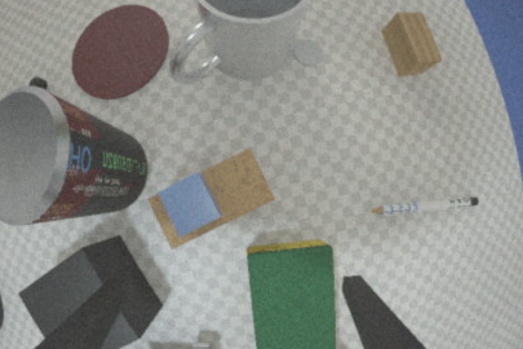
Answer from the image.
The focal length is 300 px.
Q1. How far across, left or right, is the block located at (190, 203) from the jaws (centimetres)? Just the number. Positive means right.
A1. -2.8

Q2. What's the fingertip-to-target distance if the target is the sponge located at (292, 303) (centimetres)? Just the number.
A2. 9.7

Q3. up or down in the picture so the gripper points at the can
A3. up

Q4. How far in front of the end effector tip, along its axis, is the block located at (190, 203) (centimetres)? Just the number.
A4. 5.3

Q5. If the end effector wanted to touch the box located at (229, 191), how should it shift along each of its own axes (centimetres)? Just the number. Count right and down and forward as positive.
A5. (-0.8, -1.6, +7.2)

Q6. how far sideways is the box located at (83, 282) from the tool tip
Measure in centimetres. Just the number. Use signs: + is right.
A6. -10.1

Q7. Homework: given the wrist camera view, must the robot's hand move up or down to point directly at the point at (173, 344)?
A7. down

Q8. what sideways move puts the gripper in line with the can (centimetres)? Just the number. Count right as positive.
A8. -7.5

